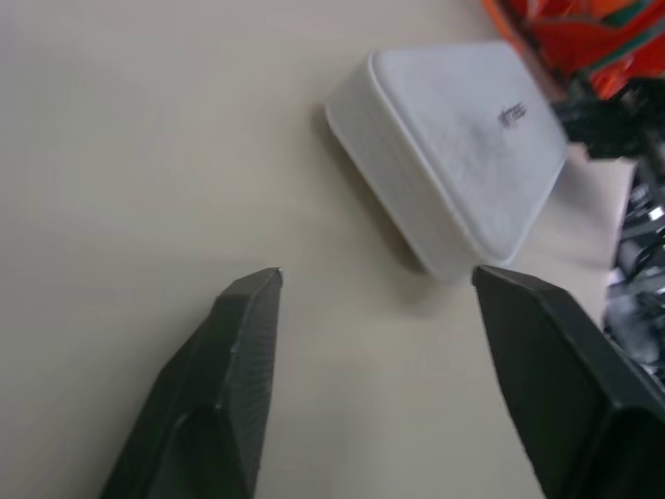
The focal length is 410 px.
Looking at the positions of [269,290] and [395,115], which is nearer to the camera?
[269,290]

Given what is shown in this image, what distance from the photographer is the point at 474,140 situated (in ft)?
0.494

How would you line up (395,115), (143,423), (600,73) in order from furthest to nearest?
(600,73), (395,115), (143,423)

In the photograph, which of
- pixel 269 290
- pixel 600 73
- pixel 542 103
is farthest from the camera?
pixel 600 73

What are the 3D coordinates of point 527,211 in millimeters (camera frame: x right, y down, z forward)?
(76, -15, 158)

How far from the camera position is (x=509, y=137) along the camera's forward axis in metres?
0.176

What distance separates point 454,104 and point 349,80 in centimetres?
4.4

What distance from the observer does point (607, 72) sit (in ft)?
1.273

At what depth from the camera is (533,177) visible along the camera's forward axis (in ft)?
0.579

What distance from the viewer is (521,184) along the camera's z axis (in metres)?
0.164

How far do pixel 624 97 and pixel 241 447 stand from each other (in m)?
0.326

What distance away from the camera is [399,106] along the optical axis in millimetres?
125

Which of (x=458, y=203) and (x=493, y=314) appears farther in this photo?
(x=458, y=203)

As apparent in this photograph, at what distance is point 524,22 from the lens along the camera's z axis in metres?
0.412

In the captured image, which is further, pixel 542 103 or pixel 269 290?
pixel 542 103

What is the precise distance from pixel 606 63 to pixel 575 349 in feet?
1.438

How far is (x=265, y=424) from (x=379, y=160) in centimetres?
8.9

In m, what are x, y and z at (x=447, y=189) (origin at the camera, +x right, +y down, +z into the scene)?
(0.036, -0.019, 0.127)

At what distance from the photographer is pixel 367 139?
133mm

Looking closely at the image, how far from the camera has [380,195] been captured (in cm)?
13.9

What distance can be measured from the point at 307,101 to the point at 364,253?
0.195 feet

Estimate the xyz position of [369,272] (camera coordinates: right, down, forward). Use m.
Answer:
(0.012, 0.007, 0.139)

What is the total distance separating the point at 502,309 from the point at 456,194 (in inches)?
2.02
